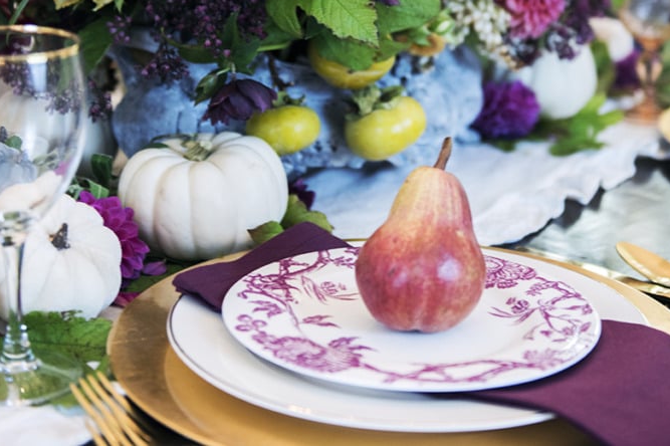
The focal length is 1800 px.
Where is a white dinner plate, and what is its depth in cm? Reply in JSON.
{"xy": [361, 403], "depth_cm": 95.4}
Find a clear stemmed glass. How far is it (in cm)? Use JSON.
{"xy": [16, 175], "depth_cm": 98.4}
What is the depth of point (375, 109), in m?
1.364
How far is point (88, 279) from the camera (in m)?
1.075
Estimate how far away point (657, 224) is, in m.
1.335
